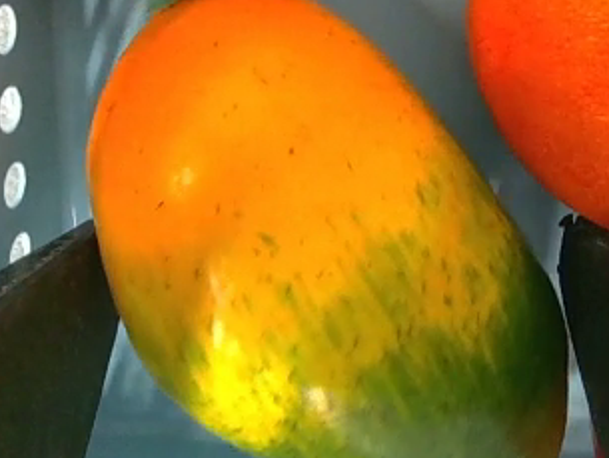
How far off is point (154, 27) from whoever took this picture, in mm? approximately 119 mm
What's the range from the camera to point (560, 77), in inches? approximately 4.2 in
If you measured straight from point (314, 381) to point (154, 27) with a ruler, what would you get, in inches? approximately 2.3 in
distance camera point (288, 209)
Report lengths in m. approximately 0.106 m
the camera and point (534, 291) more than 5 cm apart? yes
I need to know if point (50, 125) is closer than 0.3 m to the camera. yes
